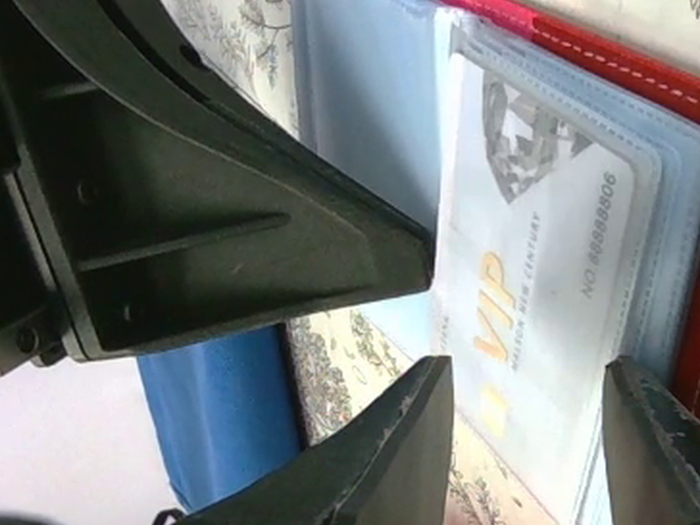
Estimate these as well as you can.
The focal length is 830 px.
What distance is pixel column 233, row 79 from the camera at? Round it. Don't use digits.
thirty-four centimetres
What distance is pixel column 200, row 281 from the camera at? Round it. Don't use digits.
twenty-one centimetres
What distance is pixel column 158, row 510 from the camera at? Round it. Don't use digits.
eighty-four centimetres
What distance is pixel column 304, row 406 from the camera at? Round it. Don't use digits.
thirty-six centimetres
